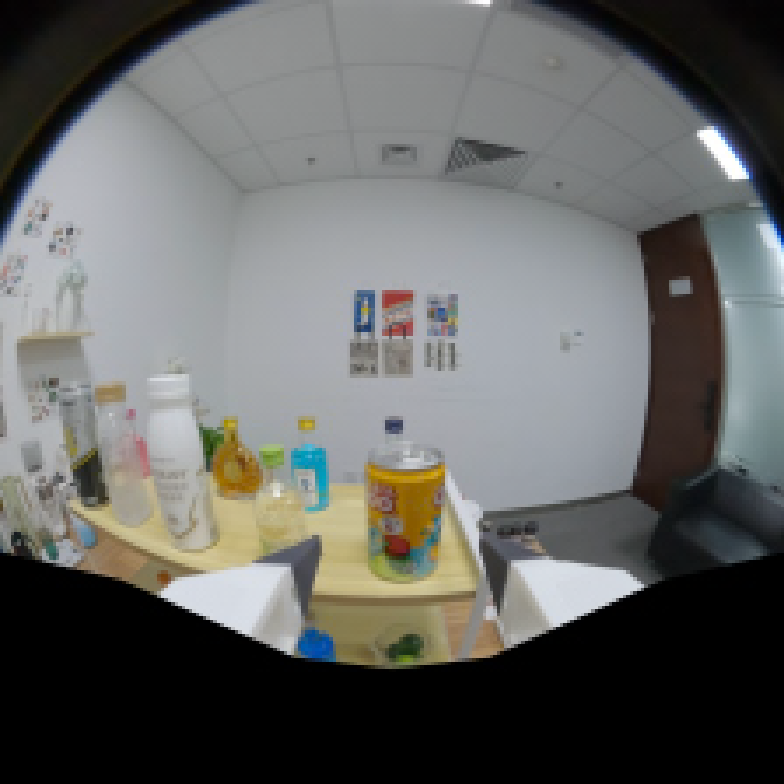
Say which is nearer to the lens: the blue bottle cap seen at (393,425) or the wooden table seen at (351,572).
wooden table
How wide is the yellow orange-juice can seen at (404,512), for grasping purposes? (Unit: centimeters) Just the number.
5.1
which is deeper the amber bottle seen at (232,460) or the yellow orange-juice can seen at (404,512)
amber bottle
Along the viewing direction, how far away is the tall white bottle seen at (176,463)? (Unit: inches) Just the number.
7.3
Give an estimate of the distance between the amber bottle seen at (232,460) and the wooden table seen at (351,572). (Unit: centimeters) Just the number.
18.6
